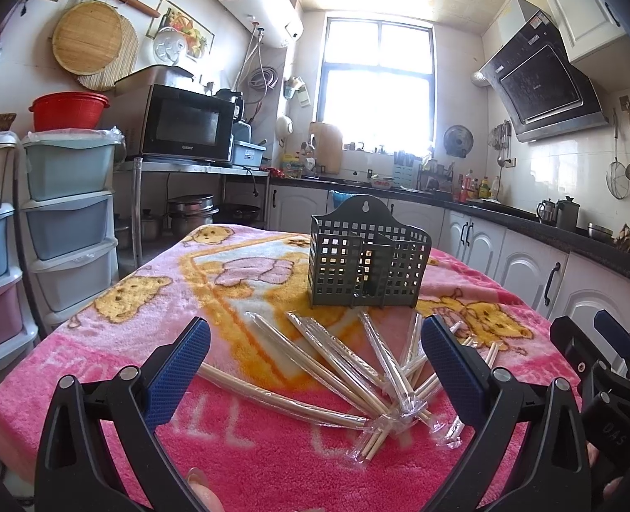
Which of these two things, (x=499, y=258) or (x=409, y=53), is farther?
(x=409, y=53)

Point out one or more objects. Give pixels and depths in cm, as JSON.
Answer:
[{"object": "dark green perforated utensil holder", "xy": [365, 261], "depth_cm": 36.5}, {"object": "microwave", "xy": [182, 123], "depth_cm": 74.7}, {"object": "pink teddy-bear blanket", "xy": [153, 319], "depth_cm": 26.7}]

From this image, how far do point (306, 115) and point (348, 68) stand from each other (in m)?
0.70

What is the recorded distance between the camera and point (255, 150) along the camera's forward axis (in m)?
1.55

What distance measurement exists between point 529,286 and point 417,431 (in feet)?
2.47

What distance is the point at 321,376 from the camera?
0.22 m

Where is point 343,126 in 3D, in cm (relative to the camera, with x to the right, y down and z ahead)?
(26.4, -120.0, 215.9)

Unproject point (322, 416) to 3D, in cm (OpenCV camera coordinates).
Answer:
(0.6, 12.5, 17.3)

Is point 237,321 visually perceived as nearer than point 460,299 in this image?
Yes

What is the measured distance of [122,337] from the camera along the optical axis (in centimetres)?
21.8

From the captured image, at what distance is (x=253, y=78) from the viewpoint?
1.66 m

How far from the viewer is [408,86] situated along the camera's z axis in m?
1.95

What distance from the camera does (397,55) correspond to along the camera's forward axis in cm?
189.2

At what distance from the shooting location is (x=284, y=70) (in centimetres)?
174.9

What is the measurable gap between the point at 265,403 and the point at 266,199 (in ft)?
5.48

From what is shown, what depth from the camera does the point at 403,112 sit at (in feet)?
6.64

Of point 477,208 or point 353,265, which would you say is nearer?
point 353,265

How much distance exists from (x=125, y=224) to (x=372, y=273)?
102.6cm
